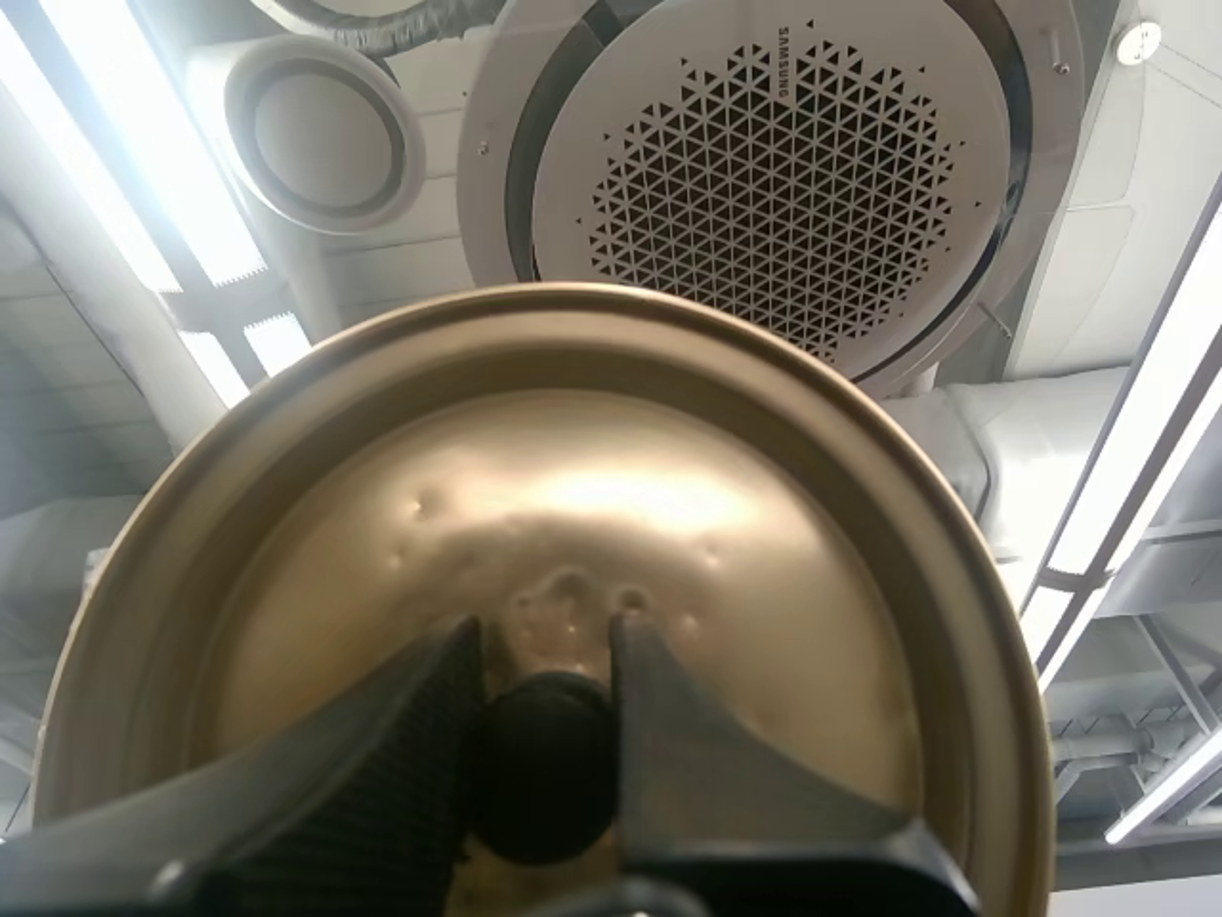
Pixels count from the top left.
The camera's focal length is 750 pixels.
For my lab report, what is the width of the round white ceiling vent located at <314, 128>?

0.313 m

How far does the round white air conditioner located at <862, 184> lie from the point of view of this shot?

1.141 m

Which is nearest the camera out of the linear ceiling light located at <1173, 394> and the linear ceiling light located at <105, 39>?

The linear ceiling light located at <105, 39>

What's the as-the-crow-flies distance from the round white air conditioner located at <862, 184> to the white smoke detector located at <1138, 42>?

0.821 m

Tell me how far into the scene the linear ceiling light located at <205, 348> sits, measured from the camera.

1.401 m

